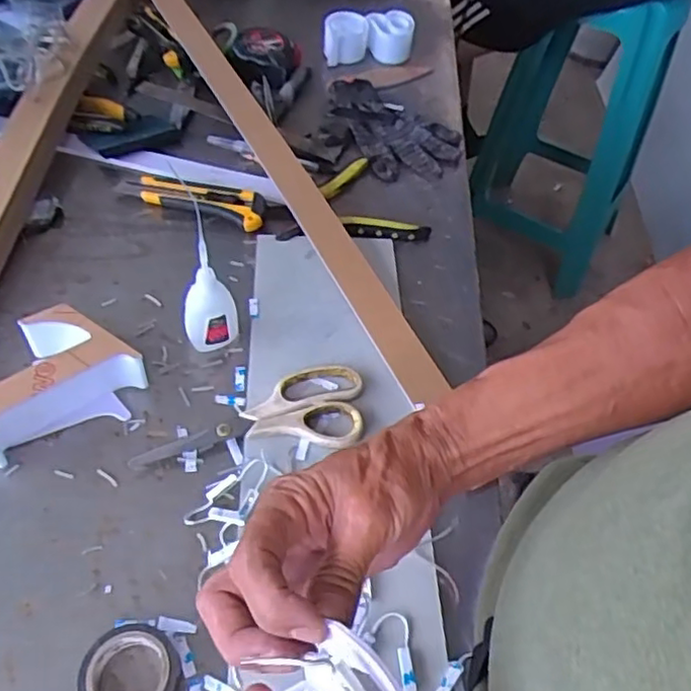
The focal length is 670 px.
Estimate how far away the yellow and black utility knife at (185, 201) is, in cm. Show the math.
Opposite edges: (119, 182), (263, 223)
True size across the view ≈ 15.6 cm
Apparent size = sqrt((263 - 119)^2 + (223 - 182)^2) = 150 px
Distance = focal length * true size / apparent size = 670 * 15.6 / 150 = 69.7 cm
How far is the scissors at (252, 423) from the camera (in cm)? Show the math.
Opposite edges: (131, 460), (362, 436)
True size across the view ≈ 18.6 cm
Apparent size = sqrt((362 - 131)^2 + (460 - 436)^2) = 232 px
Distance = focal length * true size / apparent size = 670 * 18.6 / 232 = 53.7 cm
